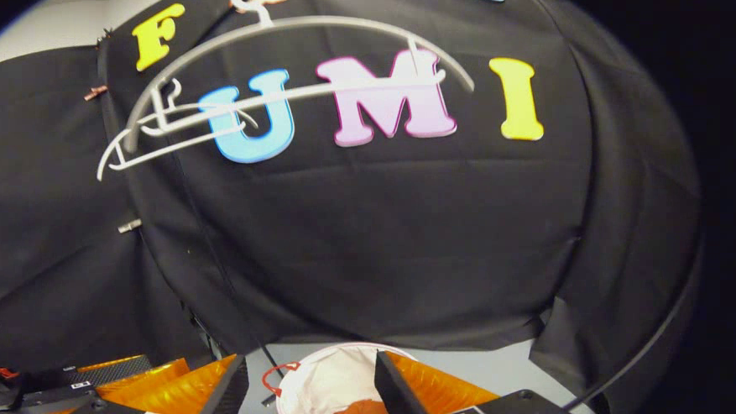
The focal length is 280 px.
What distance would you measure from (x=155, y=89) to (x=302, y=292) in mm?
941

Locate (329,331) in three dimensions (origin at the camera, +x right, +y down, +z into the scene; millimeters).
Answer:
(-165, 682, 1165)

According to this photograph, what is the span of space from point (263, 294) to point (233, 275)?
168mm

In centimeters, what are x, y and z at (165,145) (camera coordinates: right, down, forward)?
(-69.8, -28.3, 73.9)

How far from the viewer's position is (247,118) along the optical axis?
0.730 meters

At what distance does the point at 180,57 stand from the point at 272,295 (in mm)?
1161

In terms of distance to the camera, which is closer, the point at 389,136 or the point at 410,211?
the point at 389,136

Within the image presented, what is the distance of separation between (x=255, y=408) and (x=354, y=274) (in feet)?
2.659

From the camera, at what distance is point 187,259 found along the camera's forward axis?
935mm

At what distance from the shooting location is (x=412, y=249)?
0.879m

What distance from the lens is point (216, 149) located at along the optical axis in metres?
0.771

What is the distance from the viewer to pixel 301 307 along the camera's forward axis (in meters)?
1.044

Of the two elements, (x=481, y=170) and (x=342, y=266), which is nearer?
(x=481, y=170)

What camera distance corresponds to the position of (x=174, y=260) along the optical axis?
2.937ft

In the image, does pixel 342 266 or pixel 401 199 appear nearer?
pixel 401 199

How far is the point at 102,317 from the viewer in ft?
2.135

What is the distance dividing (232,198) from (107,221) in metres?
0.556

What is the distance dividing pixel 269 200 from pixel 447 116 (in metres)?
0.633

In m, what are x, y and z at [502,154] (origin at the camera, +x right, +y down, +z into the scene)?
(0.415, -0.187, 0.730)

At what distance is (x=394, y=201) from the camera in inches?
32.26

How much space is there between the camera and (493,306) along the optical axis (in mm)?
962
